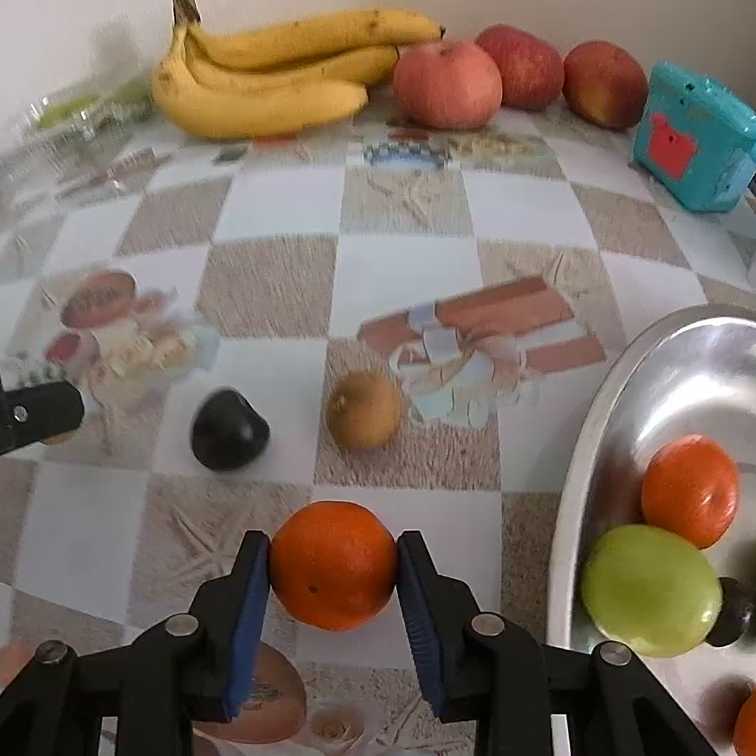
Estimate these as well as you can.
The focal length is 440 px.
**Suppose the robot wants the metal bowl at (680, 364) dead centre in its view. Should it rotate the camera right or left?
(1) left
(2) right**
2

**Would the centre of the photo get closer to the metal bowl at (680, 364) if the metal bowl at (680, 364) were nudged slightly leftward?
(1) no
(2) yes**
2

